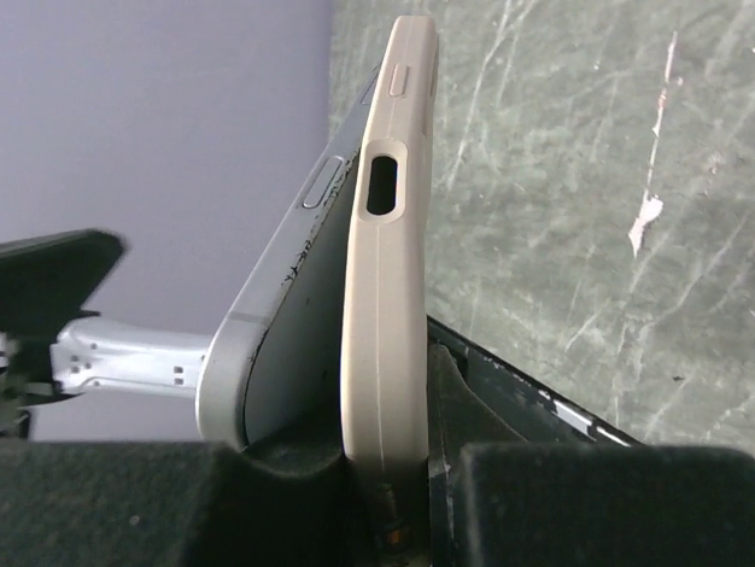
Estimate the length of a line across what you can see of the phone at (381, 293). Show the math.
Real size ≈ 1.2 cm
Edge pixels: (345, 293), (424, 295)
Apparent size = √((424 - 345)² + (295 - 293)²) = 79 px
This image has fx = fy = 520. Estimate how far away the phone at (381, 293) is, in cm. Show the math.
Depth = focal length · real size / apparent size = 520 · 1.2 / 79 = 7.9 cm
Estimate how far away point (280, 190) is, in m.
0.70
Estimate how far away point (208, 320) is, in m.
0.70
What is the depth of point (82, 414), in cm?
64.5
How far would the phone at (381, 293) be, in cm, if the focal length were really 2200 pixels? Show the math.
Depth = focal length · real size / apparent size = 2200 · 1.2 / 79 = 33.4 cm
